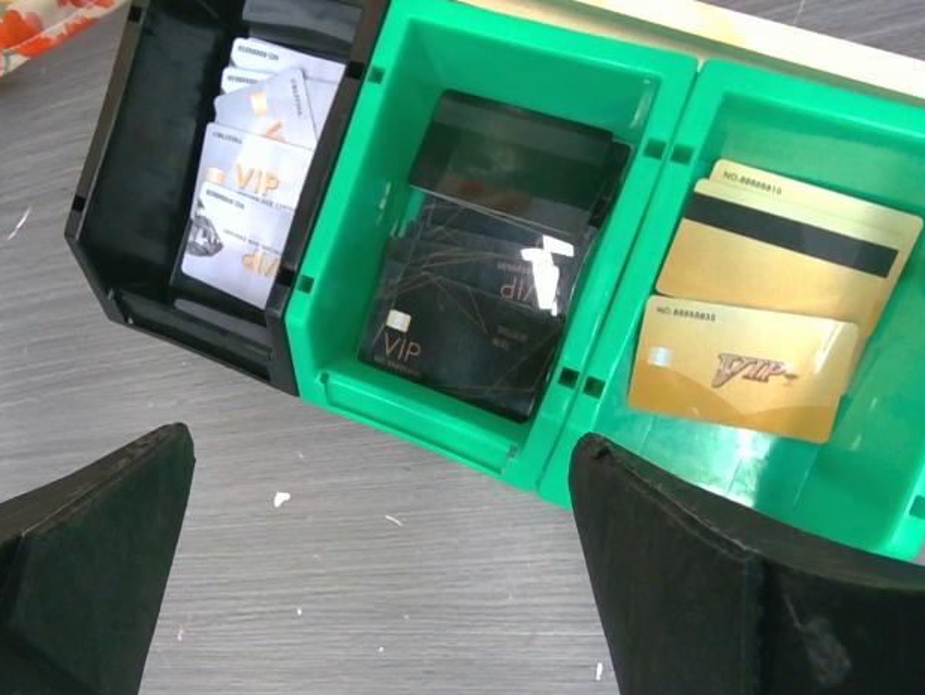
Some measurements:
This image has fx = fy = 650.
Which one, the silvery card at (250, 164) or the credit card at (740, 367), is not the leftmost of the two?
The credit card.
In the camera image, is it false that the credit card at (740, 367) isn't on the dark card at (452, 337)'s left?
No.
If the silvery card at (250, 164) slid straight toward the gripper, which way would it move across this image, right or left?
Right.
